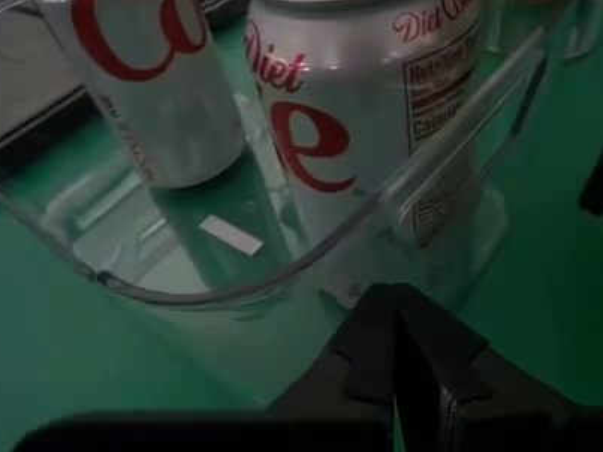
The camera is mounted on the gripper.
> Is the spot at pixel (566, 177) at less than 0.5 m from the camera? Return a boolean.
true
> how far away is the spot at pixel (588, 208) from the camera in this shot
approx. 0.18 m
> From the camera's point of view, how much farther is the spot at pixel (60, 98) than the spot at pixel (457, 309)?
approx. 0.16 m
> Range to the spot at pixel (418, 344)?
approx. 0.08 m
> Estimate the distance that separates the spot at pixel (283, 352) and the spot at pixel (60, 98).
approx. 0.27 m
